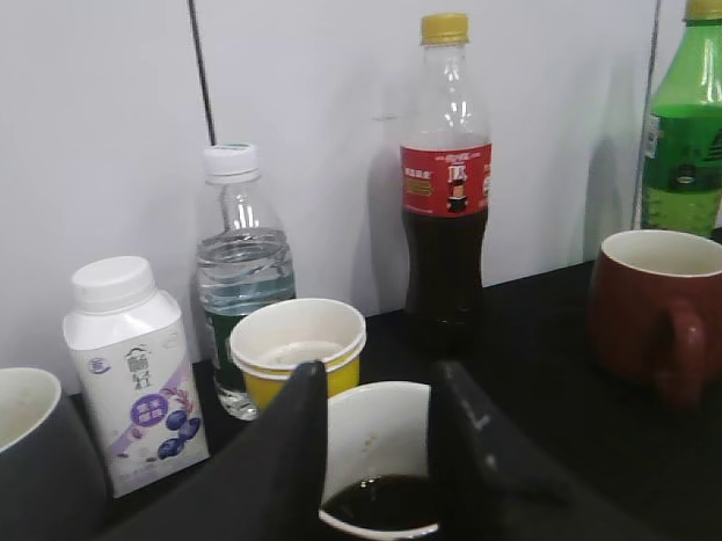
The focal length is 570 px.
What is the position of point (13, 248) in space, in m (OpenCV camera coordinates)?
(-0.225, -0.014, 0.373)

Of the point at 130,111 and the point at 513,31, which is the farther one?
the point at 513,31

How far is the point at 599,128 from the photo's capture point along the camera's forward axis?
0.519 m

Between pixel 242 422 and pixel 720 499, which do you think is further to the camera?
pixel 242 422

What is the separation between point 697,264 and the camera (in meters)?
0.388

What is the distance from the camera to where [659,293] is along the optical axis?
0.345 m

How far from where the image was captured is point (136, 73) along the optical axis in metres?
0.363

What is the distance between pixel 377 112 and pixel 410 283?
133 mm

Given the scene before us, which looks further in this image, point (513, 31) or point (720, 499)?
point (513, 31)

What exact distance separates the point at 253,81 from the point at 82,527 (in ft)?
0.930

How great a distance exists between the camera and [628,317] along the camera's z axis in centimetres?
36.3

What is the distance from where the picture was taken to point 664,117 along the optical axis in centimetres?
44.3

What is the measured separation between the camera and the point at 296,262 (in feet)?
1.486

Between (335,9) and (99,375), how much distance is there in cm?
28.1

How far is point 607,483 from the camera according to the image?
1.001 feet

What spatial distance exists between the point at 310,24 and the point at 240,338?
0.736ft

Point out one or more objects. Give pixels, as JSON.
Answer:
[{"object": "black cup", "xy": [381, 477]}]

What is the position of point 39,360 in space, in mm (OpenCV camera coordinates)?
(-224, 63, 404)
